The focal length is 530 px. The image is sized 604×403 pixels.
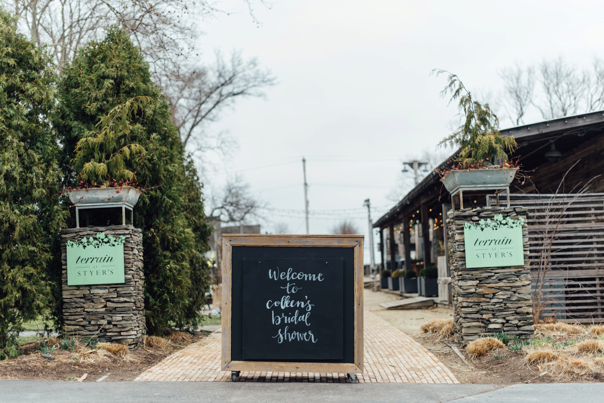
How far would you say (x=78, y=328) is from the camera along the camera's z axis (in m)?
7.29

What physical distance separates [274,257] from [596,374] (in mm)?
3662

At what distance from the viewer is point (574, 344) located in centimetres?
662

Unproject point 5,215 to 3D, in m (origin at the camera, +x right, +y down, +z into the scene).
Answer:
(-3.68, 0.17, 6.55)

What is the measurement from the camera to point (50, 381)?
18.3ft

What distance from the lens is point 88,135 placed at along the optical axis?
313 inches

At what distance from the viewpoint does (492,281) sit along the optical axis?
727cm

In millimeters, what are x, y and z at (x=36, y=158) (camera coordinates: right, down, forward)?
(-3564, -577, 7086)

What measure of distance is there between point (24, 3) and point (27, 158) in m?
9.29

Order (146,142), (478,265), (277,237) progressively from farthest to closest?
(146,142) > (478,265) > (277,237)

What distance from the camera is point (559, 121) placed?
10422 mm

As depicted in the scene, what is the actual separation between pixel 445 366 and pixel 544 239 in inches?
145

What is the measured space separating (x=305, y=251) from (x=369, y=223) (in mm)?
40355

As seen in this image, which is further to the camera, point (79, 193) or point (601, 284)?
point (601, 284)

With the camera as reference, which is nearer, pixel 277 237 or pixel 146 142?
pixel 277 237

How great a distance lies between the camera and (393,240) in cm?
2359

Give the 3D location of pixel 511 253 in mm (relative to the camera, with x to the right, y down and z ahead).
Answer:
(2885, 714, 7266)

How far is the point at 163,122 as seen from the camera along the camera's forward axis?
912 centimetres

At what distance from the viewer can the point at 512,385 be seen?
548 cm

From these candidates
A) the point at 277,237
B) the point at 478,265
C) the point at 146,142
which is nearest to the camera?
the point at 277,237

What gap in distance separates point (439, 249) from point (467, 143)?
709 inches

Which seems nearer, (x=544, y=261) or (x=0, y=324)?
(x=0, y=324)

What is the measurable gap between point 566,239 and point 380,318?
16.6ft
